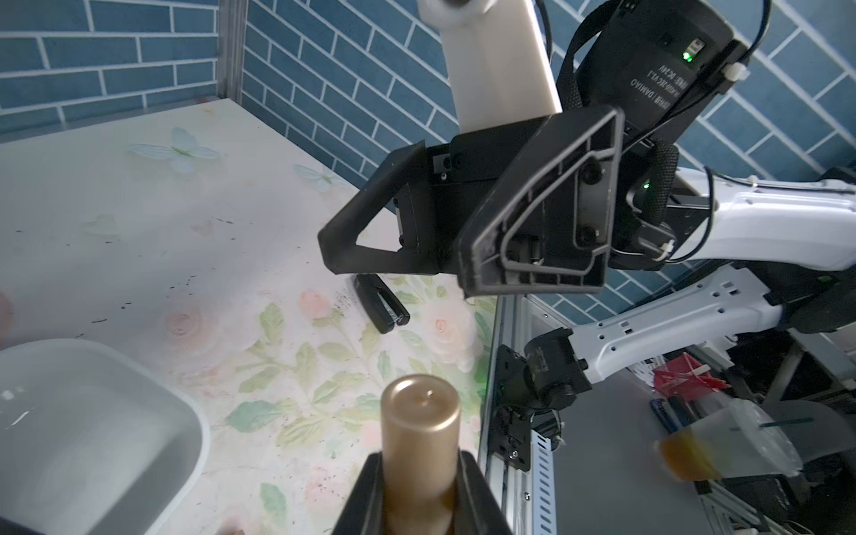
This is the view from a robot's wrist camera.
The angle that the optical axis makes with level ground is 36°.
